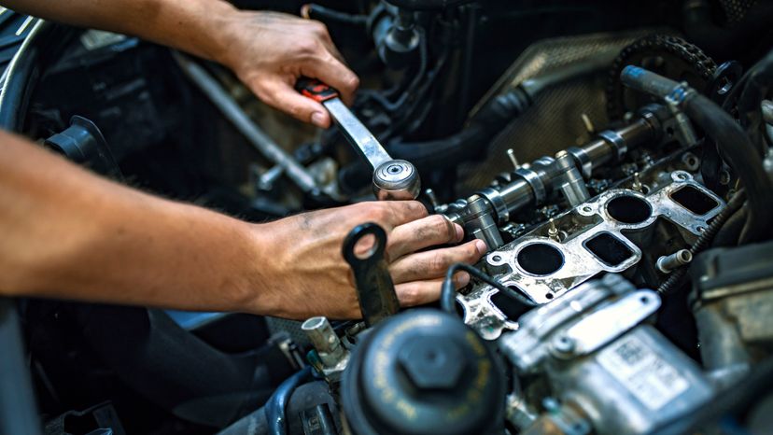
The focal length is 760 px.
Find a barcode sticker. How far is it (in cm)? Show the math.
Pixel: (643, 372)
Edges: (607, 347), (677, 396)
Size in the image = √((677 - 607)² + (396 - 347)²) = 85 px
True size ≈ 4.8 cm
Depth = focal length × true size / size in the image = 760 × 4.8 / 85 = 42.9 cm
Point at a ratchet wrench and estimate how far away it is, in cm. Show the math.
Pixel: (366, 146)
Edges: (305, 77), (414, 199)
Size in the image = √((414 - 305)² + (199 - 77)²) = 164 px
True size ≈ 12.8 cm
Depth = focal length × true size / size in the image = 760 × 12.8 / 164 = 59.3 cm
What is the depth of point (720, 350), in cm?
44.0
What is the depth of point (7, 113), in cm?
58.6
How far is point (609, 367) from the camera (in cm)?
43.1
